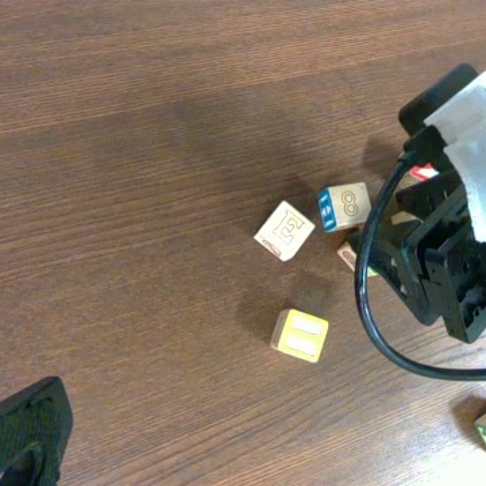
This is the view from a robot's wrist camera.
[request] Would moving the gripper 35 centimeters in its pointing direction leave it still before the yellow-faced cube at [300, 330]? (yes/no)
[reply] No.
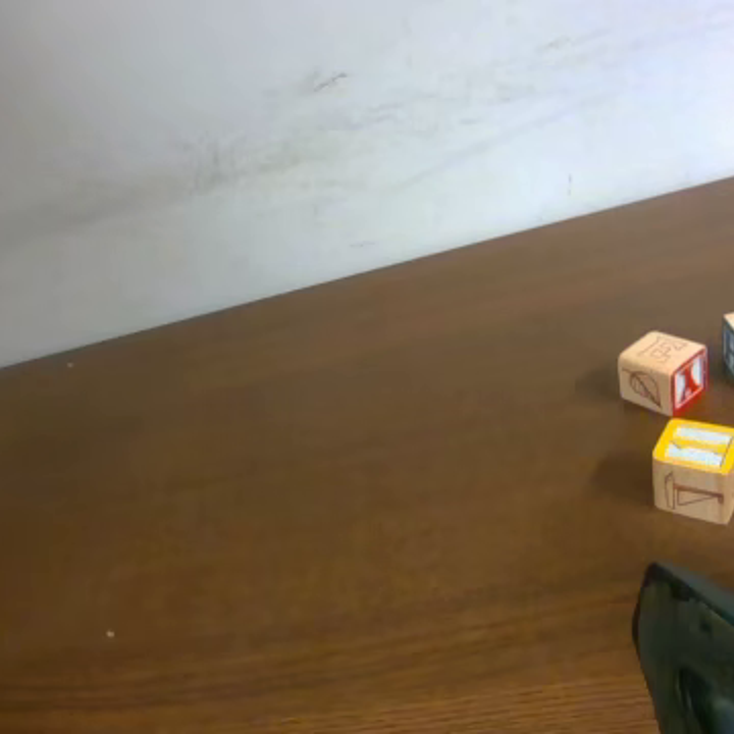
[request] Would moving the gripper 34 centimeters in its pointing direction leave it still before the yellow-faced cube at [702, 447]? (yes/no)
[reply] No.
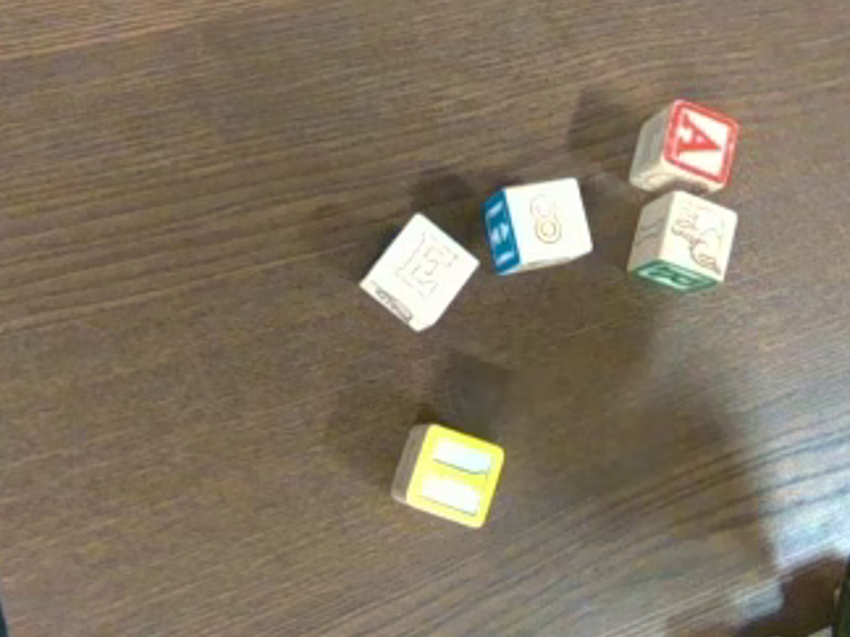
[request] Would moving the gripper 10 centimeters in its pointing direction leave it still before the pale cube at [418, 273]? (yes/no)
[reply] Yes.
